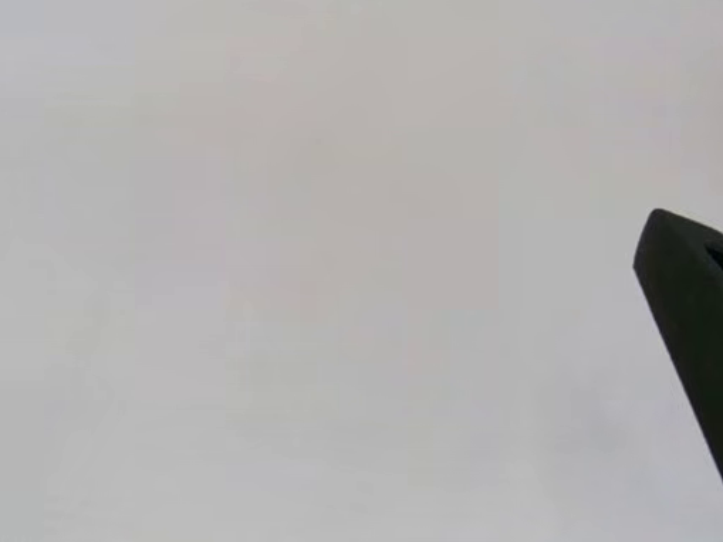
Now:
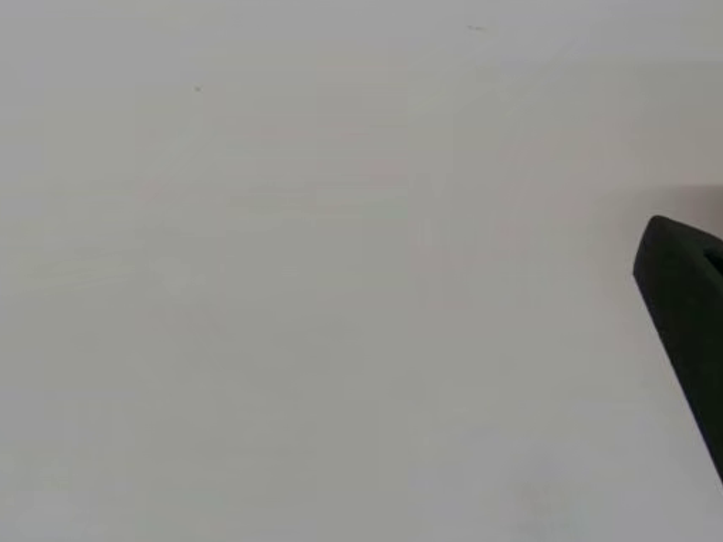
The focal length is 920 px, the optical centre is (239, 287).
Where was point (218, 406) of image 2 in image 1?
[311, 270]
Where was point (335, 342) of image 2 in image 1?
[438, 211]
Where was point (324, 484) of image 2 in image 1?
[413, 362]
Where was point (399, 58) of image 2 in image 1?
out of view
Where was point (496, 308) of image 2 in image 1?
[613, 187]
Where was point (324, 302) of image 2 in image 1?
[429, 167]
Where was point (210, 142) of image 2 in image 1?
out of view
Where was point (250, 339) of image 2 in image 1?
[349, 201]
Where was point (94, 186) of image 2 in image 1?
[195, 19]
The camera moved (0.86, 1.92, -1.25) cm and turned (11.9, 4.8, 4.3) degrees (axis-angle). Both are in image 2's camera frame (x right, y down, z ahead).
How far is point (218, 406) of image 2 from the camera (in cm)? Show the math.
Match in image 1: (311, 270)
Lens distortion: small
Without the rotation = (311, 270) rotated by (-11.9, -4.8, -4.3) degrees = (240, 460)
Parallax in y = 460 - 406 = 54 px
Pixels from centre = 460 - 287 = 173 px
Depth = (focal length * move down - pixels from centre * move ahead) / parallax = (920 * 1.92 - 173 * (-1.25)) / 54 = (1766.4 - (-216.25)) / 54 = 1982.65 / 54 = 36.7 cm
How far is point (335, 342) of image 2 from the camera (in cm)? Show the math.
Match in image 1: (438, 211)
Lens distortion: small
Without the rotation = (438, 211) rotated by (-11.9, -4.8, -4.3) degrees = (360, 391)
Parallax in y = 391 - 342 = 49 px
Pixels from centre = 391 - 287 = 104 px
Depth = (focal length * move down - pixels from centre * move ahead) / parallax = (920 * 1.92 - 104 * (-1.25)) / 49 = (1766.4 - (-130)) / 49 = 1896.4 / 49 = 38.7 cm
